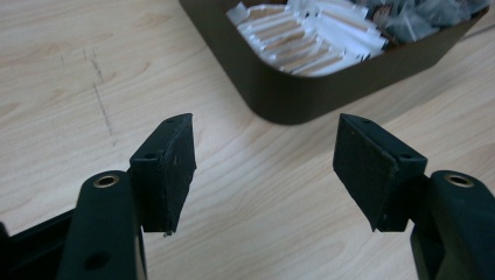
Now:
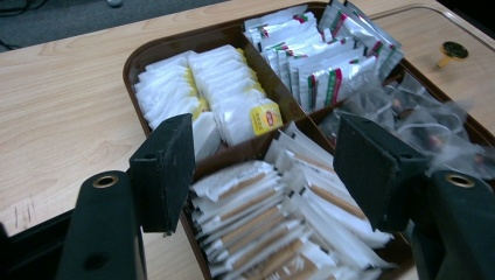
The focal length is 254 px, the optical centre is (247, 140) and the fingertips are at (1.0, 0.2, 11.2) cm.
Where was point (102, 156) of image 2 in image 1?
[147, 22]
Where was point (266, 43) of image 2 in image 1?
out of view
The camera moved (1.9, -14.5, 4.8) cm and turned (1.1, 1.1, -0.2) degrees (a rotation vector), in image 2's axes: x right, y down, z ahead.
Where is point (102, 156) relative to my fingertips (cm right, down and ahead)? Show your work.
In image 1: (147, 22)
Lens distortion: small
With the camera's turn undone = (147, 22) rotated by (-1.1, -1.1, 0.2) degrees = (143, 27)
Shift in y = 27 - 156 = -129 px
Pixels from centre = 27 - 140 = -113 px
Depth = (focal length * move down - pixels from centre * move ahead) / shift = (254 * (-14.5) - (-113) * 4.8) / (-129) = (-3683 - (-542.4)) / (-129) = -3140.6 / (-129) = 24.3 cm
Right of the camera = (x - centre x) * depth / focal length = (102 - 247) * 24.3 / 254 = -13.9 cm
Down from the camera = (y - centre y) * depth / focal length = (156 - 140) * 24.3 / 254 = 1.5 cm
From the fingertips = (right, down, depth) - fingertips = (-13.9, 1.5, 24.3) - (1.0, 0.2, 11.2) = (-14.9, 1.3, 13.1) cm
Would closing now pinch that exact spot? no
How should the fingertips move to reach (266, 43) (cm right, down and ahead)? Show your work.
In image 1: out of view, so can't triangulate
Estimated depth: about 25.6 cm
Right of the camera = (x - centre x) * depth / focal length = (266 - 247) * 25.6 / 254 = 1.9 cm
Down from the camera = (y - centre y) * depth / focal length = (43 - 140) * 25.6 / 254 = -9.8 cm
From the fingertips = (right, down, depth) - fingertips = (1.9, -9.8, 25.6) - (1.0, 0.2, 11.2) = (0.9, -10.0, 14.4) cm
Would closing now pinch that exact spot? no
